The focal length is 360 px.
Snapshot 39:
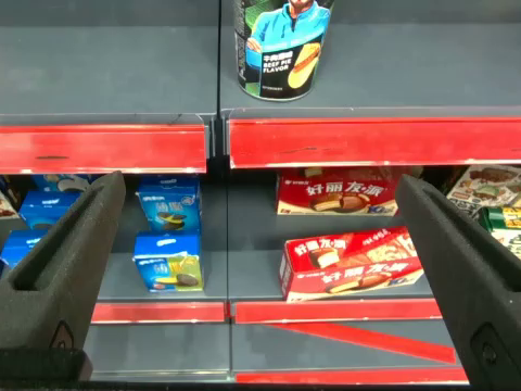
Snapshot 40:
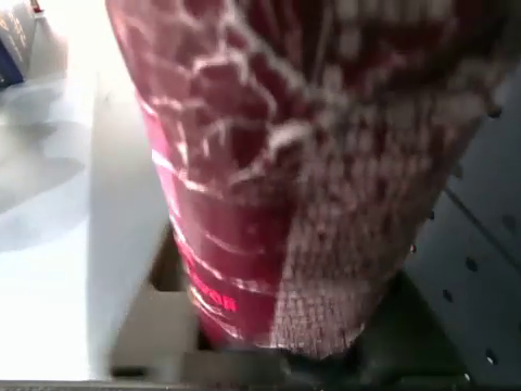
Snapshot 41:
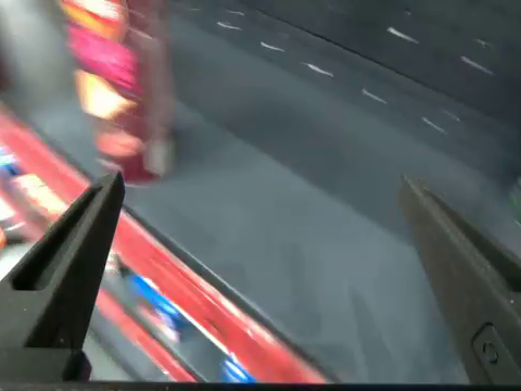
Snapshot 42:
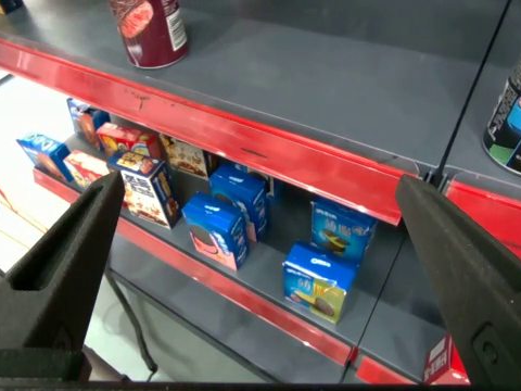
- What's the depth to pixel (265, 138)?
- 11.9 in
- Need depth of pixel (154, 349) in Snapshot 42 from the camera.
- 47.7 in
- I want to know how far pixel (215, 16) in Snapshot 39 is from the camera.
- 15.2 in
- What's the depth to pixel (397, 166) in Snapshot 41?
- 16.5 in
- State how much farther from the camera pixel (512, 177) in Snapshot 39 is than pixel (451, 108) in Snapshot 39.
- 13.2 in
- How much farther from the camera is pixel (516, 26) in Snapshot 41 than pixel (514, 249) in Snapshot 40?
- 8.5 in
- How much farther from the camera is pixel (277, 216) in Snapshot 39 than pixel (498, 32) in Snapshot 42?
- 14.8 in
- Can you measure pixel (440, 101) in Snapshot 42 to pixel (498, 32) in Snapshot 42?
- 5.1 in
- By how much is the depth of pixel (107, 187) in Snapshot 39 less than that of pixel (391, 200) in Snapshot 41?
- 10.8 in
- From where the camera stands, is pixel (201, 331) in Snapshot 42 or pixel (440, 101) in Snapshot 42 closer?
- Pixel (440, 101) in Snapshot 42
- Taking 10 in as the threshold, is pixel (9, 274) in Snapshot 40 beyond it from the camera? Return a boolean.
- False
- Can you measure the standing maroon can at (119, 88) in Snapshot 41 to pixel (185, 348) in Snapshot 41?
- 20.8 in
